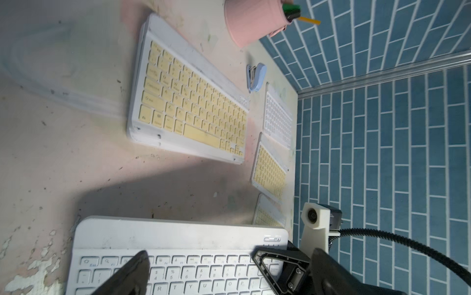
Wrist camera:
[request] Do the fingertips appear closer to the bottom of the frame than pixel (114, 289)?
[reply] Nope.
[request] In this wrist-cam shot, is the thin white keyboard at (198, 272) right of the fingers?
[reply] Nope.
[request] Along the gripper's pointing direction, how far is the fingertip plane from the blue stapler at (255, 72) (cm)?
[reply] Roughly 38.6 cm.
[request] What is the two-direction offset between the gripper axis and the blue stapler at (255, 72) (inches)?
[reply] Right by 2.5 in, up by 3.1 in.
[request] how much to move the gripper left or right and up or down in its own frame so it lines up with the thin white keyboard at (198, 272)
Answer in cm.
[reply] Left by 3.6 cm, down by 10.7 cm.
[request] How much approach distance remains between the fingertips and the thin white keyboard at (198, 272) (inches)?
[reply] Roughly 2.0 in.
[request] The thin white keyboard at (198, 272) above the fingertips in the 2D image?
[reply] Nope.
